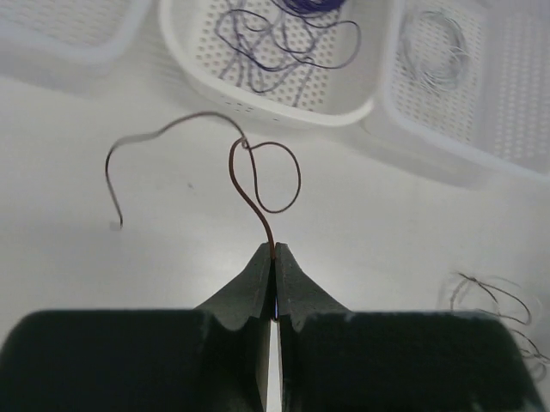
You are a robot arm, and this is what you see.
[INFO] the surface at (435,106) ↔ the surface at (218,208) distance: 36.0 cm
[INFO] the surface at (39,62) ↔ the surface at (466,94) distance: 57.5 cm
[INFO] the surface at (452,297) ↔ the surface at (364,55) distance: 34.1 cm
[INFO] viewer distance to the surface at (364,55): 39.3 cm
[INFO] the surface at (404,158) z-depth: 46.4 cm
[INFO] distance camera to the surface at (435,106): 48.7 cm
